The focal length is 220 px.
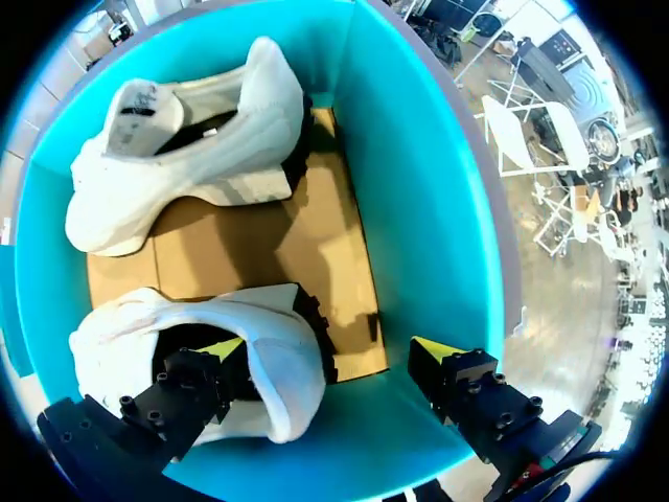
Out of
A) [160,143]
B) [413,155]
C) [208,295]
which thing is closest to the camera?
[413,155]

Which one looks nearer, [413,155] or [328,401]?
[413,155]

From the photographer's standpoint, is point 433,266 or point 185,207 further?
point 185,207

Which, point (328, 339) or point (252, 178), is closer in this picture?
point (252, 178)

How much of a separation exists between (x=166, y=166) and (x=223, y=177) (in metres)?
0.047

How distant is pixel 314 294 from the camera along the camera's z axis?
190 millimetres

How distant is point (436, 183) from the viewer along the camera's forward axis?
0.085 meters

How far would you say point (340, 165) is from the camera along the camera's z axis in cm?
20.2

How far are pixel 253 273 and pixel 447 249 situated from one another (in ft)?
0.509

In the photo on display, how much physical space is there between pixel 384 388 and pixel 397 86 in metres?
0.214

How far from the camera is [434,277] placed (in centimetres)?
10.1

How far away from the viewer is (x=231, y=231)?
0.185m

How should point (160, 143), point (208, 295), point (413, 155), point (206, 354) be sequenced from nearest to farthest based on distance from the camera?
point (206, 354) < point (413, 155) < point (160, 143) < point (208, 295)

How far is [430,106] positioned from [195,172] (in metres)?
0.134

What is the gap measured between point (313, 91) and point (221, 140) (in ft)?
0.426

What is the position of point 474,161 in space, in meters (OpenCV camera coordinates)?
(0.055, -0.037, 0.068)

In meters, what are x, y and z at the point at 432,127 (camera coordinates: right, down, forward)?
(0.042, -0.055, 0.076)

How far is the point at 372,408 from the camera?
134 millimetres

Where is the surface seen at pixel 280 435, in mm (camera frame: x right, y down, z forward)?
(-22, 75, 68)

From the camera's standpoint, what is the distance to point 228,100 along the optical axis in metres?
0.129

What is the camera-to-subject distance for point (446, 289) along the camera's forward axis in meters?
0.092

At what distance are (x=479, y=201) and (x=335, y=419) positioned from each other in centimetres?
16.0

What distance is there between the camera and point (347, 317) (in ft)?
0.630
